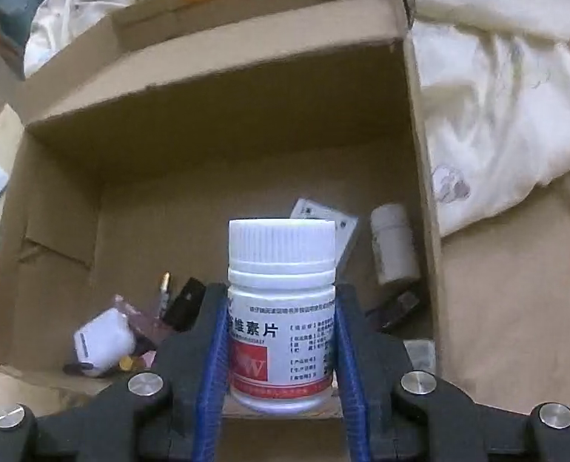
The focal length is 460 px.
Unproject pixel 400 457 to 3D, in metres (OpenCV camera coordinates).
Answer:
(0.019, 0.039, 0.070)

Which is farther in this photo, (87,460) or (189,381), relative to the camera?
(189,381)

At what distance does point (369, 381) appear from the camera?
0.087m

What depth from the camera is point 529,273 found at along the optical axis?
25.9cm

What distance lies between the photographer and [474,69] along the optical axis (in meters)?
0.313

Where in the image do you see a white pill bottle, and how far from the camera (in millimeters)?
(282, 314), 106 millimeters

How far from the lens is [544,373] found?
0.737ft

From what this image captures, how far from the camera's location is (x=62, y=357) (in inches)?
12.74

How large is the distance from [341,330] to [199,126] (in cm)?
23.5

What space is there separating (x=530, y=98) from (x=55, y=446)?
1.069 feet

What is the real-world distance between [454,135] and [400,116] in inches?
1.95

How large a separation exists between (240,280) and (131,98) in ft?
0.691

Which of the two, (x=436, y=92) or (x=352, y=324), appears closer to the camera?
(x=352, y=324)

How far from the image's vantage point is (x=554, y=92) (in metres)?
0.276

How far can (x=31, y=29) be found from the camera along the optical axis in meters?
0.480

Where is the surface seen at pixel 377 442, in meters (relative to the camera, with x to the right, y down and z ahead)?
(0.016, 0.037, 0.072)

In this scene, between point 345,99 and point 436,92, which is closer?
point 345,99

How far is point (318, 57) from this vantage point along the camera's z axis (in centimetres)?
23.8
